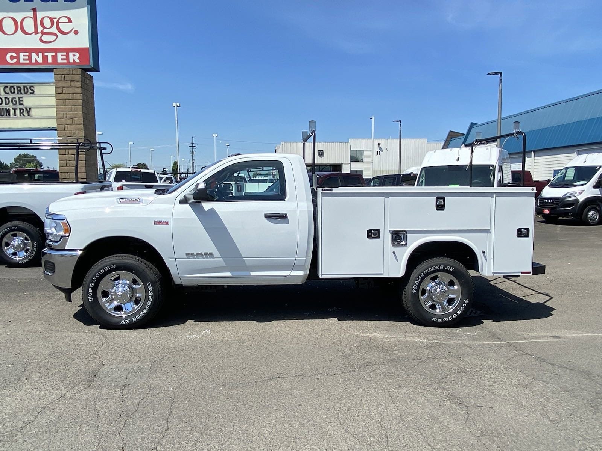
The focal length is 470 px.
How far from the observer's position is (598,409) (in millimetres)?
3600

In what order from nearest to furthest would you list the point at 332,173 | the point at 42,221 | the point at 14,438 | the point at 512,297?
the point at 14,438 → the point at 512,297 → the point at 42,221 → the point at 332,173

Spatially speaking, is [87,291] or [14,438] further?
[87,291]

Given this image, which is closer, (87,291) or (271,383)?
(271,383)

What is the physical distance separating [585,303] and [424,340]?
3.08m

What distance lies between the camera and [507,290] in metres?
7.34

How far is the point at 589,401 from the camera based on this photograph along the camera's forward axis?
3727 millimetres

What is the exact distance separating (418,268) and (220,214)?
2.35 metres

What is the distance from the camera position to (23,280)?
785 centimetres

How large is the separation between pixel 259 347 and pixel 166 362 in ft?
3.07

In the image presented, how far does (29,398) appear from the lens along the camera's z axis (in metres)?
3.74

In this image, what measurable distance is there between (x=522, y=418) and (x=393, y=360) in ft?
4.25

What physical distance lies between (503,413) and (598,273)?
6.38m

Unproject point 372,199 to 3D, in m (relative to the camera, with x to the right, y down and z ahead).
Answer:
(0.81, -0.29, 5.32)

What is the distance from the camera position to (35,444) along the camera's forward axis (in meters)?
3.12

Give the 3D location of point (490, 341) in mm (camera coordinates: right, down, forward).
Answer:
(2064, 1258, 5113)

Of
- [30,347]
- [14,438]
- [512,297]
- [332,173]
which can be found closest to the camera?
[14,438]

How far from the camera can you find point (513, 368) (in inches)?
172

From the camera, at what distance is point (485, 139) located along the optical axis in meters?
7.60

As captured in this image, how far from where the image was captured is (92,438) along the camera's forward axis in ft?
10.5

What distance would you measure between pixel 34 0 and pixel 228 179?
10.9m

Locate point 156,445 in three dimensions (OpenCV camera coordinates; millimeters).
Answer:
(-954, 1459, 3109)

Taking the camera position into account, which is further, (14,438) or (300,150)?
(300,150)
